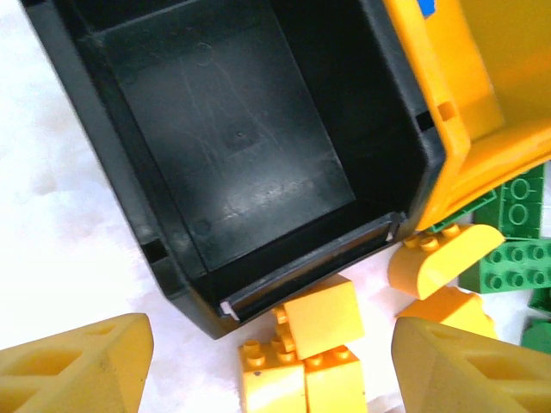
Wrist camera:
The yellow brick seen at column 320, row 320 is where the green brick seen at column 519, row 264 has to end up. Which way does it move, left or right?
Left.
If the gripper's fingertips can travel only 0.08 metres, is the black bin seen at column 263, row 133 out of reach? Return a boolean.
True
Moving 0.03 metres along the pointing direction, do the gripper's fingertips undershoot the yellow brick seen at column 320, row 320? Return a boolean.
True
